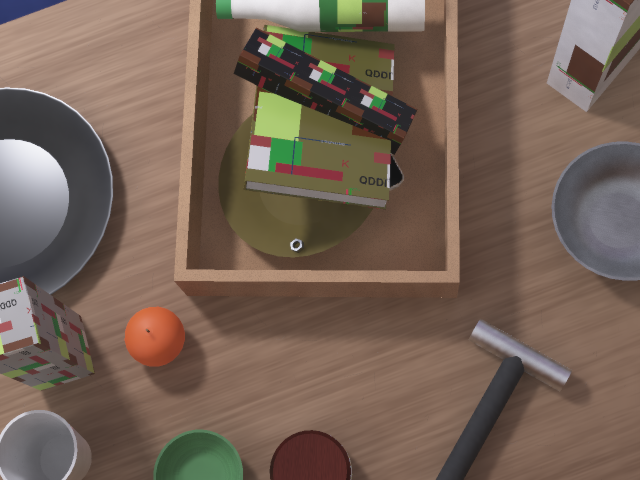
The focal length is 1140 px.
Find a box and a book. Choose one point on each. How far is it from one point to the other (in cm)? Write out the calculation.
Box: pixel (323, 87), depth ≈ 121.3 cm
Book: pixel (320, 140), depth ≈ 120.9 cm
Offset across the image ≈ 5.7 cm
Depth offset = 121.3 − 120.9 = 0.4 cm
Straight-line distance = √(offset across the image² + depth offset²) = √(5.7² + 0.4²) = 5.7 cm
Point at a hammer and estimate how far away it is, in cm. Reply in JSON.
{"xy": [499, 392], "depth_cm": 120.1}
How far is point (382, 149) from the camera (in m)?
1.215
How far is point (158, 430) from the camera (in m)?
1.243
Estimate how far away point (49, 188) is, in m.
1.321
